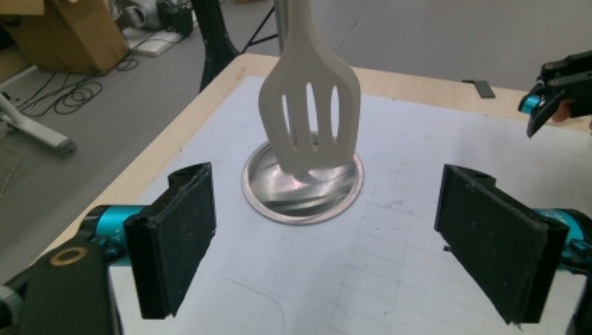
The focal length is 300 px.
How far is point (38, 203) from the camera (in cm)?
121.1
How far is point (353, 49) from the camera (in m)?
1.771
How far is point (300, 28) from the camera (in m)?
0.223
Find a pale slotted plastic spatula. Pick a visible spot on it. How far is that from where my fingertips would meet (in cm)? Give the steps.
Where the fingertips would meet: pixel (321, 187), depth ≈ 11.4 cm
Pale slotted plastic spatula: pixel (309, 66), depth ≈ 24.6 cm
Forward = object depth − fingertip depth = 24.6 − 11.4 = 13.2 cm
Right of the fingertips ≈ 0.1 cm
Down from the fingertips ≈ -9.0 cm
Distance = √(forward² + right² + down²) = √(13.2² + 0.1² + (-9.0)²) = 16.0 cm
